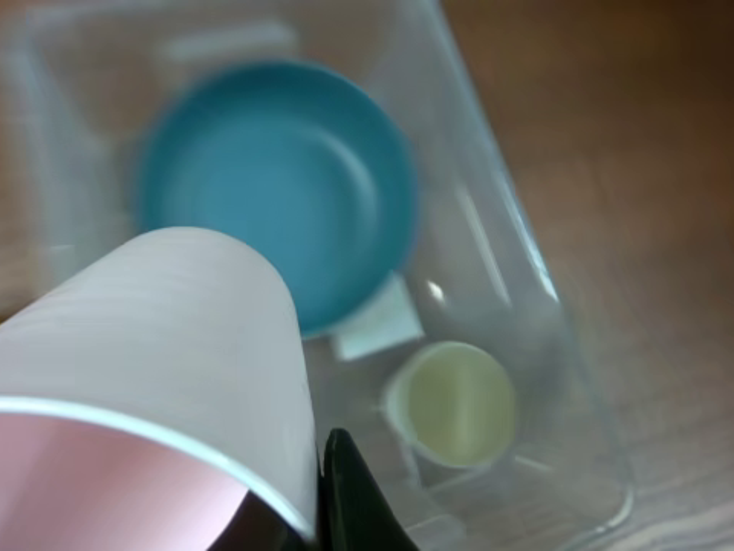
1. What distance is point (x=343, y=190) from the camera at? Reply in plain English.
Looking through the camera, point (x=343, y=190) is about 40.2 centimeters away.
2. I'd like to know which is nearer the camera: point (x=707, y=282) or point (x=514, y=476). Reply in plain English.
Of the two, point (x=707, y=282) and point (x=514, y=476), the one nearest the camera is point (x=514, y=476).
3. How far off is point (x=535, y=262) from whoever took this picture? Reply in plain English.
From the lens, point (x=535, y=262) is about 46.2 centimeters away.
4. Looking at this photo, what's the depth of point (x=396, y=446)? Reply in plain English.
Point (x=396, y=446) sits 39.5 centimeters from the camera.
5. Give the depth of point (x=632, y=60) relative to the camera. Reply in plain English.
In camera coordinates, point (x=632, y=60) has a depth of 54.7 centimeters.
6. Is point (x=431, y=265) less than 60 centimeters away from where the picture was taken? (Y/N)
Y
